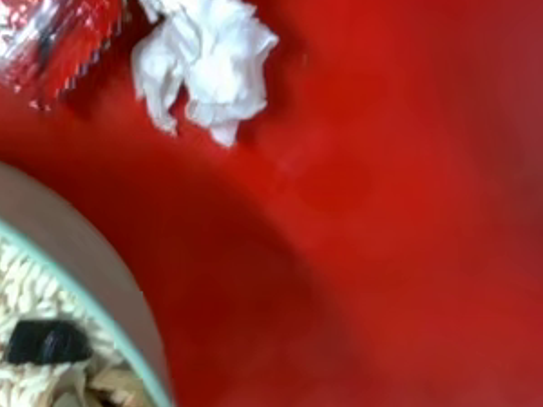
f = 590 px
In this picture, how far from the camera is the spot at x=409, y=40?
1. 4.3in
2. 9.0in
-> 1
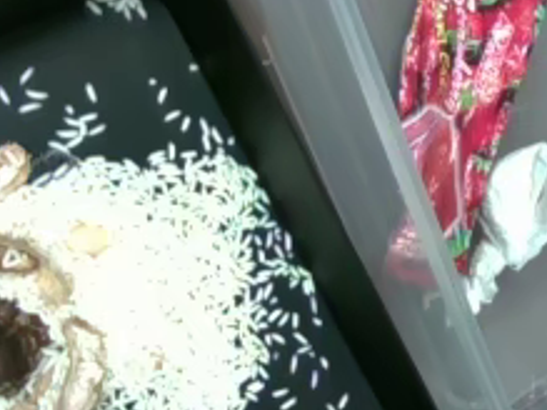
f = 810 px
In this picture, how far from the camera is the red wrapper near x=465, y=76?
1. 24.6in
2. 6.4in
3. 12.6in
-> 3
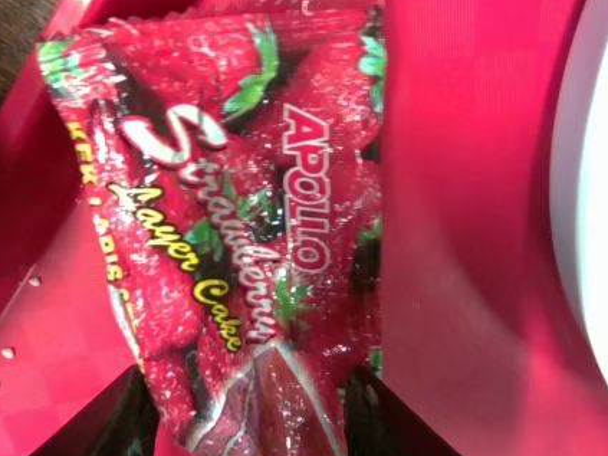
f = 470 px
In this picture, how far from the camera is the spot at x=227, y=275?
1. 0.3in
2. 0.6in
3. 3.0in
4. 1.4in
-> 3
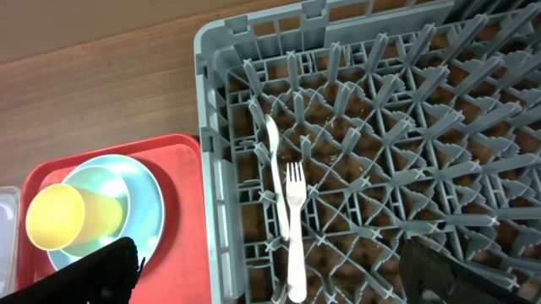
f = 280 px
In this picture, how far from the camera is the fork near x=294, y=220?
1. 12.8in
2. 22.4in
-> 1
